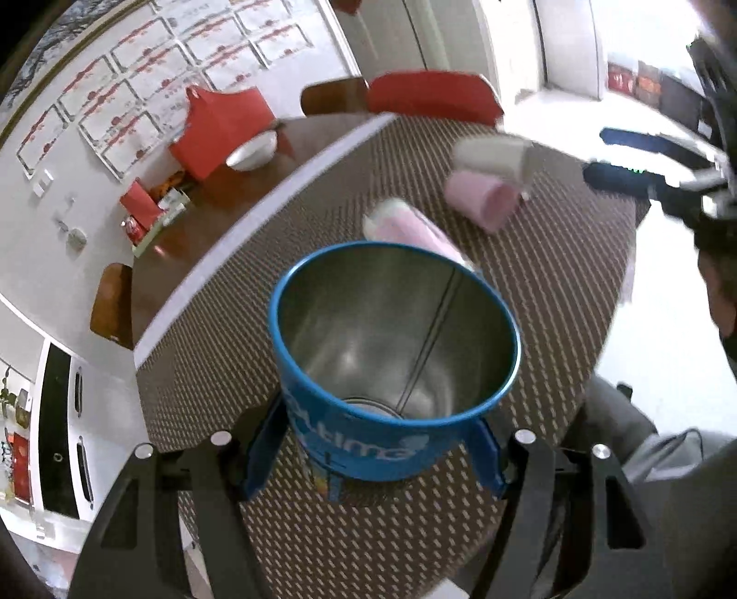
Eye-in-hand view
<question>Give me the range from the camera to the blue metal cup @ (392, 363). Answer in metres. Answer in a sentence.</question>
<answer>The range from the camera to the blue metal cup @ (392, 363) is 0.134 metres.</answer>
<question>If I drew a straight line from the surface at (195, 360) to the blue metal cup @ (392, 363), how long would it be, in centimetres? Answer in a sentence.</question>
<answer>The surface at (195, 360) and the blue metal cup @ (392, 363) sit about 35.9 centimetres from each other.</answer>
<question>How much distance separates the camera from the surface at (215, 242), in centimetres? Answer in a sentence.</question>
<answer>The z-distance from the camera to the surface at (215, 242) is 52.6 centimetres.</answer>
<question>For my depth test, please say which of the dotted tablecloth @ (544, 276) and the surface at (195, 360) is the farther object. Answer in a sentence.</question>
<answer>Between the dotted tablecloth @ (544, 276) and the surface at (195, 360), the object deeper in the scene is the surface at (195, 360).</answer>
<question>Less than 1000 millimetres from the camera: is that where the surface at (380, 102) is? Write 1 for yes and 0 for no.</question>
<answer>1</answer>
